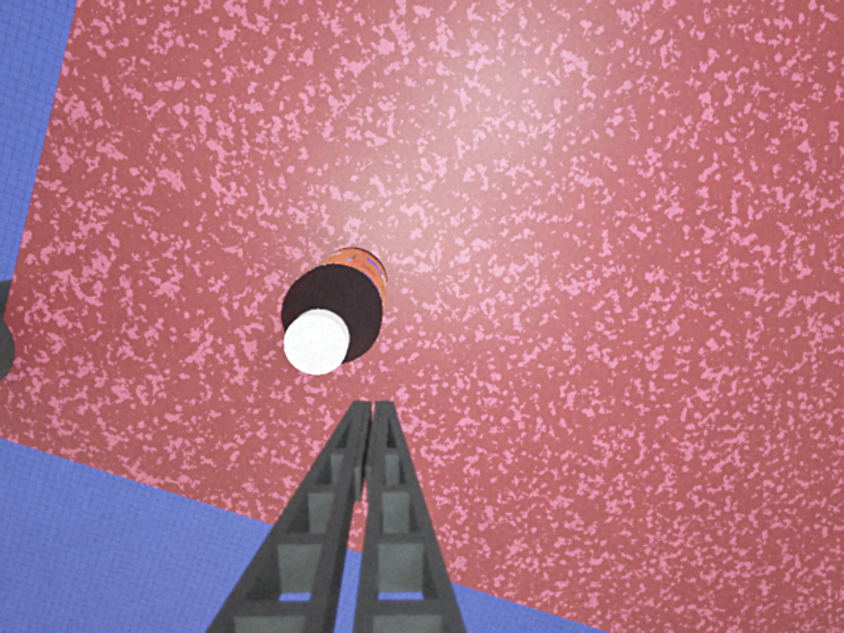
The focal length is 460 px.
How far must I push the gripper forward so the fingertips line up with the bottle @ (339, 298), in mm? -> 113 mm
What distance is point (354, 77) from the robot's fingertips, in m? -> 0.32 m
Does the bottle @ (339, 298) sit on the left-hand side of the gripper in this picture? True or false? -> true
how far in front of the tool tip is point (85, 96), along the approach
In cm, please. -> 27 cm
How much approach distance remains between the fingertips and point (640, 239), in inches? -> 11 in
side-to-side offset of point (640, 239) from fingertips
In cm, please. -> right 22 cm
